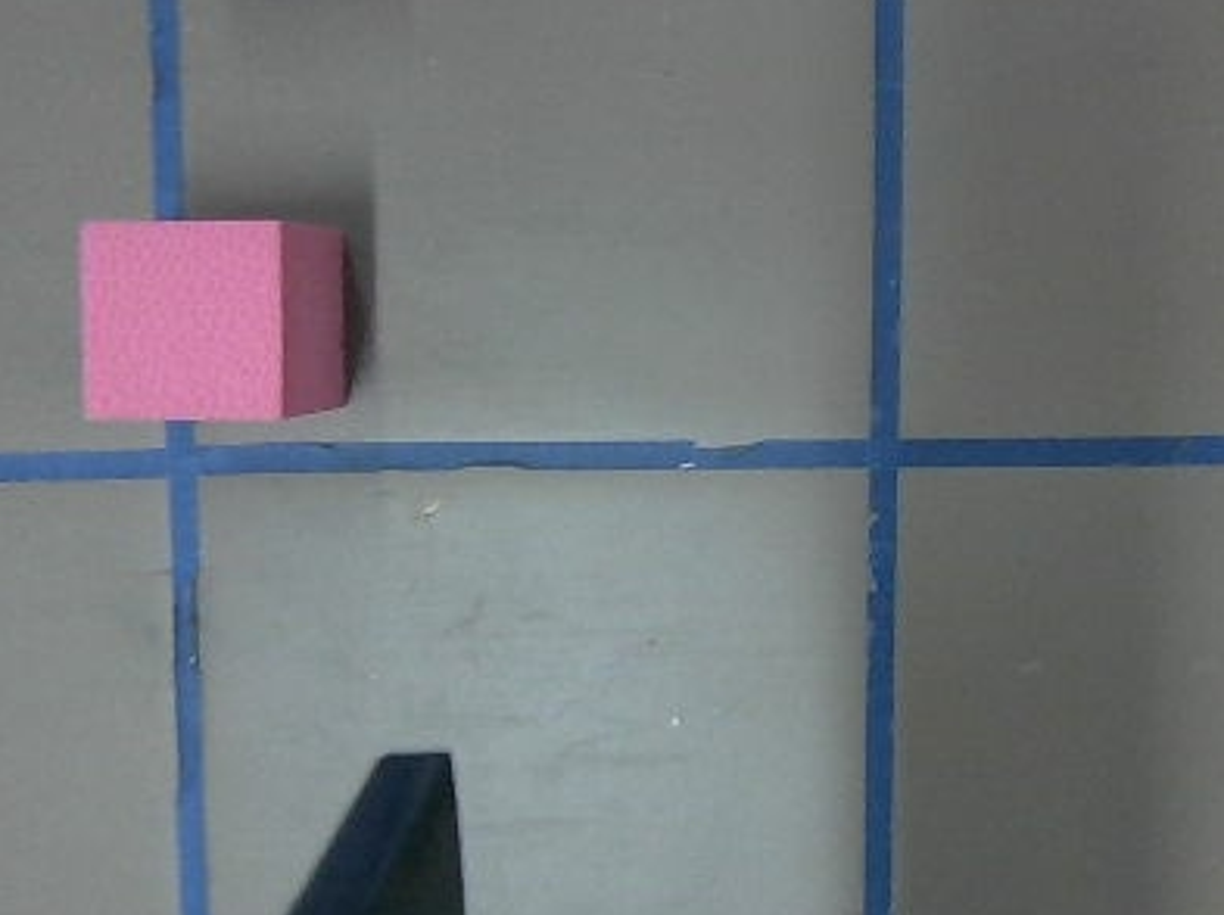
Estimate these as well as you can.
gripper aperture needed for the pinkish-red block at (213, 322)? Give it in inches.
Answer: 3.1
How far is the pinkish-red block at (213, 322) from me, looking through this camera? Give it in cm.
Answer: 43.7
